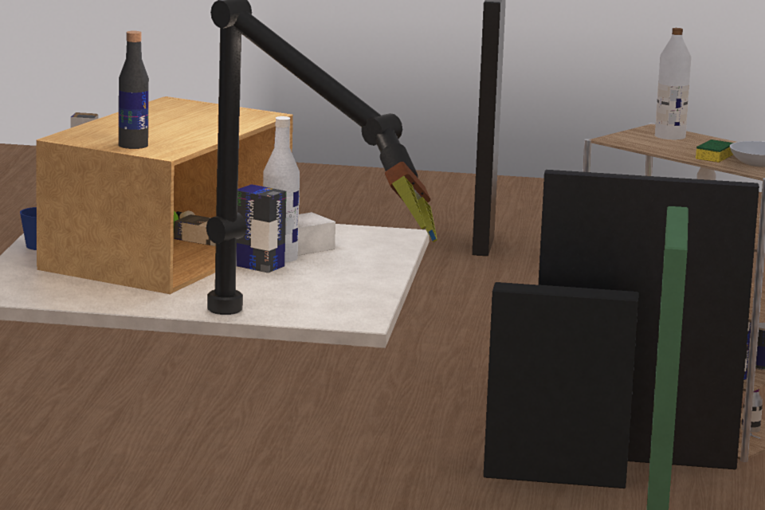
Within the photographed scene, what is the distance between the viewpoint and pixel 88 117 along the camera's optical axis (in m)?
7.666

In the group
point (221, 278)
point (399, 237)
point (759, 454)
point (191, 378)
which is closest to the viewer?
point (221, 278)

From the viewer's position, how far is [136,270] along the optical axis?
15.763 feet

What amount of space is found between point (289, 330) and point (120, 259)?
0.426 meters

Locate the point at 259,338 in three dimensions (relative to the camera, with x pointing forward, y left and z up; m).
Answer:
(4.620, 0.237, -0.160)

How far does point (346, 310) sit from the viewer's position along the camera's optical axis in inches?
185.82

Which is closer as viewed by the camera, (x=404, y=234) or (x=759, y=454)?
(x=404, y=234)

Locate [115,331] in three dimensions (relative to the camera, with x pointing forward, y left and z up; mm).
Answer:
(7547, 838, -239)

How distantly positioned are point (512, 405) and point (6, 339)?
1847 mm

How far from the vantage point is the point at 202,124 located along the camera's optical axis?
5024mm

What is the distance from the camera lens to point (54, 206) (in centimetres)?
485.8

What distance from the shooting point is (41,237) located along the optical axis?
192.56 inches

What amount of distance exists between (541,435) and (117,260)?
188.8 centimetres

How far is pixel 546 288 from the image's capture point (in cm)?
631.5

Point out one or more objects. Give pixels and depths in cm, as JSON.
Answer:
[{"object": "bottle", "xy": [133, 96], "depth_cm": 476.8}]

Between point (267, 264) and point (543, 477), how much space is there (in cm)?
171.3

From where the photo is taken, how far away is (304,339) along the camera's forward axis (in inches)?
181.47

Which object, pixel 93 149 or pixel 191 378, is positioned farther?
pixel 191 378
